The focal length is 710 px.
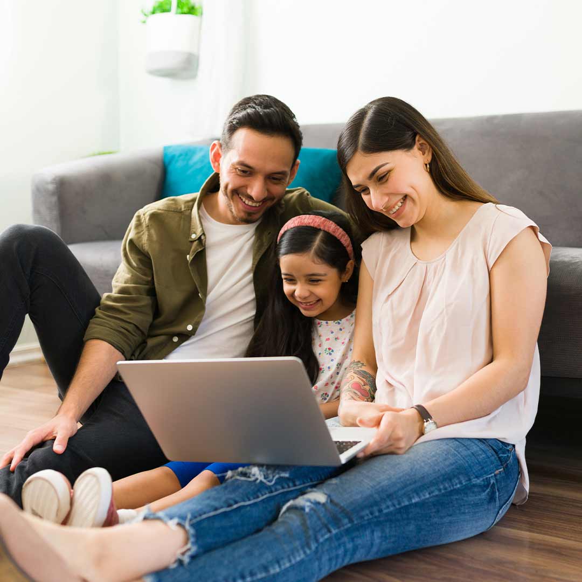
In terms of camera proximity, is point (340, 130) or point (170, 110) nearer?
point (340, 130)

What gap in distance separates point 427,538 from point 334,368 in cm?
48

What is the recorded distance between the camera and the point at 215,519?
0.94m

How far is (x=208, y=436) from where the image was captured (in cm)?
110

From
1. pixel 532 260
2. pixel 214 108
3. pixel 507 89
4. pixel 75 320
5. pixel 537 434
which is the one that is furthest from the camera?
pixel 214 108

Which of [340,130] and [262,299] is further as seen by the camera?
[340,130]

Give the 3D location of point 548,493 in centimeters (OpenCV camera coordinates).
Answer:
(51, 40, 142)

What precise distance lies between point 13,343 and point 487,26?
5.63 ft

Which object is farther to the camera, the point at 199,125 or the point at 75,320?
the point at 199,125

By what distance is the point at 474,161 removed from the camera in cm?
201

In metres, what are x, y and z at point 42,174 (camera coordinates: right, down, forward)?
(-0.79, -0.37, 2.26)

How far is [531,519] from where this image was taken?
50.2 inches

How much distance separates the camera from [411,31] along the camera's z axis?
2.40m

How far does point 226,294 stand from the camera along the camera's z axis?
1577mm

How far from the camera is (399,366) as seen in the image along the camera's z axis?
1.29 meters

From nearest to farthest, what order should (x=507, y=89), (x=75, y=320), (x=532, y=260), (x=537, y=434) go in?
1. (x=532, y=260)
2. (x=75, y=320)
3. (x=537, y=434)
4. (x=507, y=89)

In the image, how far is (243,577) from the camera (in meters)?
0.86

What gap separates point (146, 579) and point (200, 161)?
5.69 feet

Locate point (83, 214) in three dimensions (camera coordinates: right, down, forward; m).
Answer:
(-0.67, -0.25, 2.30)

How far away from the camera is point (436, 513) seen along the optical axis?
107 cm

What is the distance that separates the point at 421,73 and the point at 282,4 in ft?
2.23

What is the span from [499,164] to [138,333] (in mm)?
1103

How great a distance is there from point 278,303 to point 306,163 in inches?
28.2
